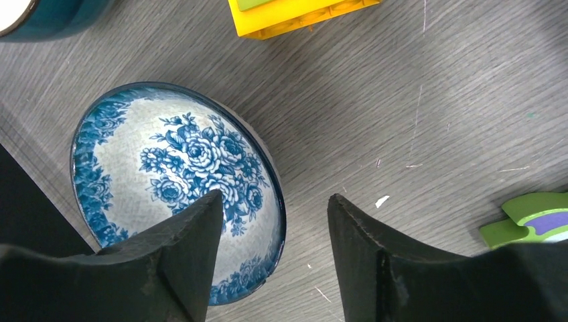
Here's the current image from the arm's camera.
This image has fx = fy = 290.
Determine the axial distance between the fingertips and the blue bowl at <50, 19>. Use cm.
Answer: 5.0
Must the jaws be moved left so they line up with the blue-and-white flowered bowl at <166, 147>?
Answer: Yep
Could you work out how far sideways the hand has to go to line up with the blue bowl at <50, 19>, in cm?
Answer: left 10.0
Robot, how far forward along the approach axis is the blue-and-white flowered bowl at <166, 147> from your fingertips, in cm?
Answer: 3.2
